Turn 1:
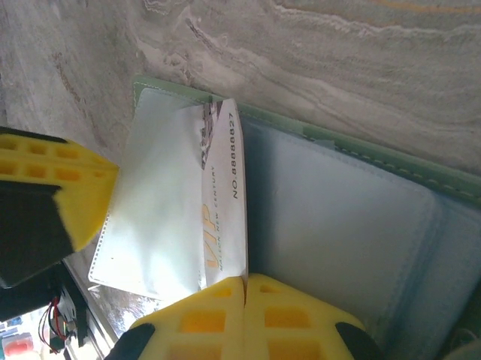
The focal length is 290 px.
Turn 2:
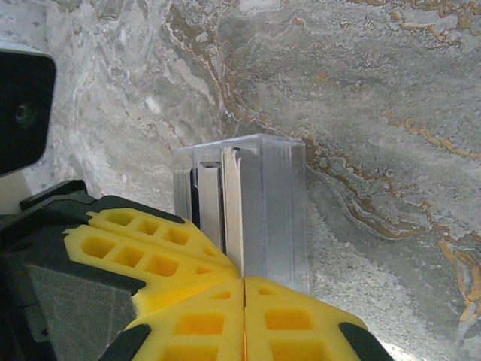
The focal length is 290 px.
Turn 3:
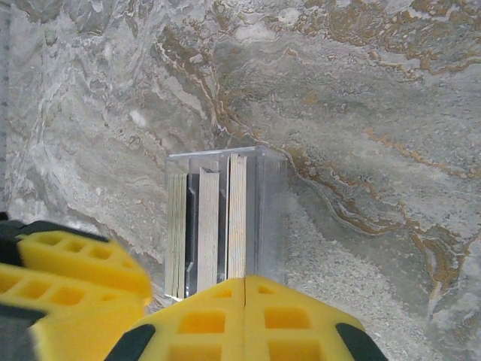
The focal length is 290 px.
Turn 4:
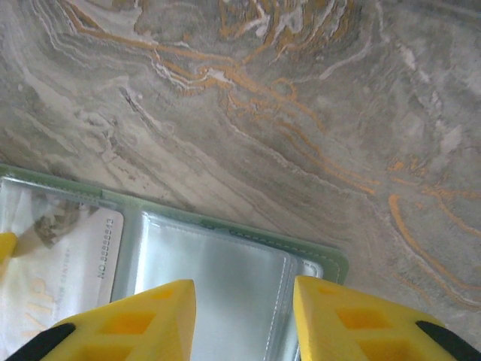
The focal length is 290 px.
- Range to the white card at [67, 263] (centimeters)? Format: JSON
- {"estimate_cm": 12.1}
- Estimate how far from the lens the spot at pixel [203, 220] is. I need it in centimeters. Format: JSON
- {"estimate_cm": 11.7}
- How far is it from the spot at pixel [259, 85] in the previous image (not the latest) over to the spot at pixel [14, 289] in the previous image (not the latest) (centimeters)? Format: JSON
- {"estimate_cm": 19.1}
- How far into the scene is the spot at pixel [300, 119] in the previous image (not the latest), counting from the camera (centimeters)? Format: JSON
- {"estimate_cm": 20.5}
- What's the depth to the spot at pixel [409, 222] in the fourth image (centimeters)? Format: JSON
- {"estimate_cm": 10.6}
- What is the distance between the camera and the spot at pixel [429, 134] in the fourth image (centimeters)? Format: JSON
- {"estimate_cm": 10.2}
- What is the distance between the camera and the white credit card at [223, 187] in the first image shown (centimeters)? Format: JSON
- {"estimate_cm": 9.9}
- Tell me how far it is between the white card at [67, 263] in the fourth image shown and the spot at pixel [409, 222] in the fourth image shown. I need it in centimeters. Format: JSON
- {"estimate_cm": 13.5}
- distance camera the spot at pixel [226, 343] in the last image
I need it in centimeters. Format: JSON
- {"estimate_cm": 12.0}
